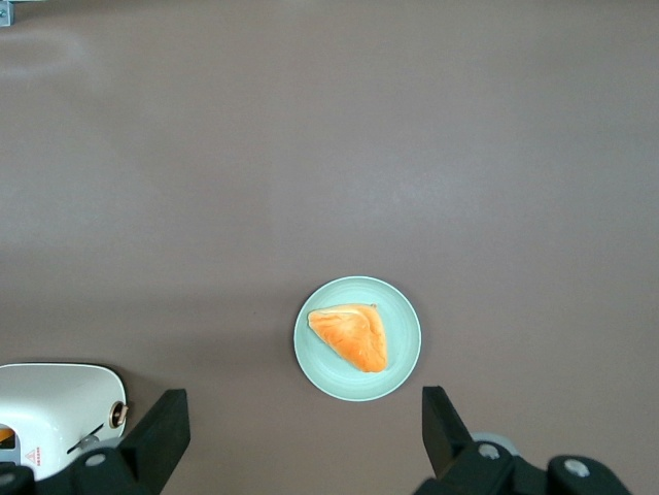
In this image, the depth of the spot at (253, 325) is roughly 64.3 cm.
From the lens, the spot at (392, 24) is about 62.8 cm away.
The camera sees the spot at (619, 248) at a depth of 63.7 cm.
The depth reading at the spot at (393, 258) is 63.9 cm.
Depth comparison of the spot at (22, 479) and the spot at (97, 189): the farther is the spot at (97, 189).
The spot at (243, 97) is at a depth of 63.3 cm.
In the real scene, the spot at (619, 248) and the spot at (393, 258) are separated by 36.7 cm, point to point.
